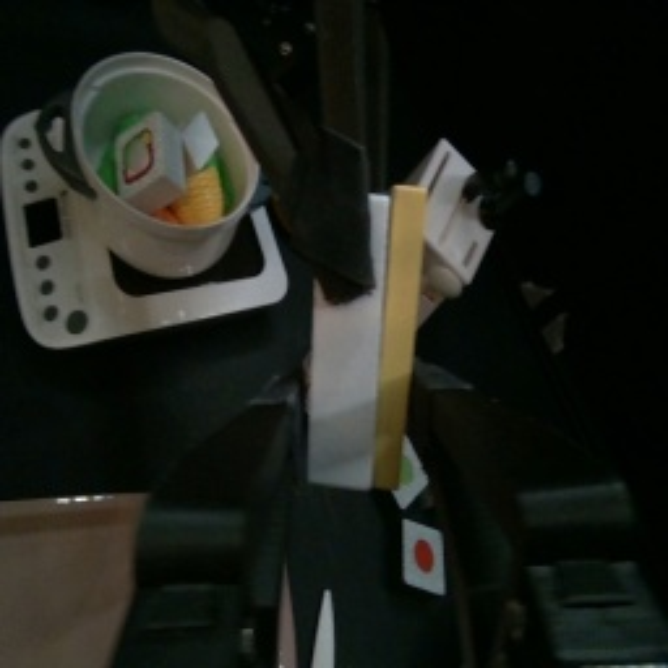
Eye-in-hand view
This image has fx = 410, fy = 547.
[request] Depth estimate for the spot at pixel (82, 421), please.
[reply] 26 cm or so.
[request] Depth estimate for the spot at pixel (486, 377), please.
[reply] 42 cm or so.
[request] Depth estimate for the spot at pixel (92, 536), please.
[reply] 24 cm or so.
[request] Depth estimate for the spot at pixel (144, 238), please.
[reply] 26 cm or so.
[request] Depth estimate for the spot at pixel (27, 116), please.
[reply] 29 cm or so.
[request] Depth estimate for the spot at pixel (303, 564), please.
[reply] 29 cm or so.
